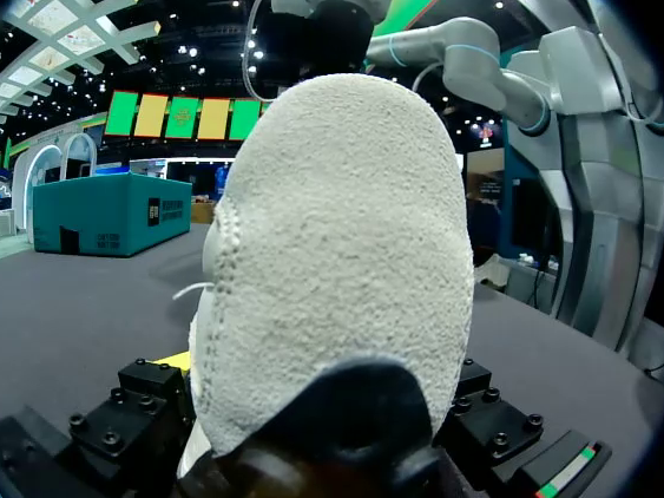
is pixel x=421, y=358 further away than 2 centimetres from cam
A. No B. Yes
B
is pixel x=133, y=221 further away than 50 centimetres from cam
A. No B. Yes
A
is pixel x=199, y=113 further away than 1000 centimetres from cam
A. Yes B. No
B
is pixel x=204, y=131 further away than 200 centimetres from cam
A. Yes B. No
A
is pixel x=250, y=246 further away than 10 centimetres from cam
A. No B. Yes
A
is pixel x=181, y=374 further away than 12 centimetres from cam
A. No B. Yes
A
